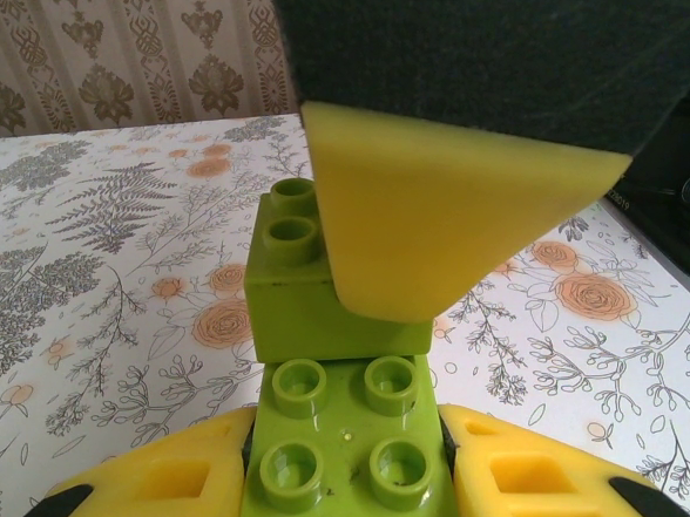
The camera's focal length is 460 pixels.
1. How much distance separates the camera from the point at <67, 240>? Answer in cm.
Approx. 33.3 centimeters
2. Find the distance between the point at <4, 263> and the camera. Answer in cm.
Approx. 31.3 centimeters
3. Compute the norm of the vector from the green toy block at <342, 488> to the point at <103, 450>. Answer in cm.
Approx. 17.0 centimeters
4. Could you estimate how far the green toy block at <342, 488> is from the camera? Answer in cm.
Approx. 6.5 centimeters
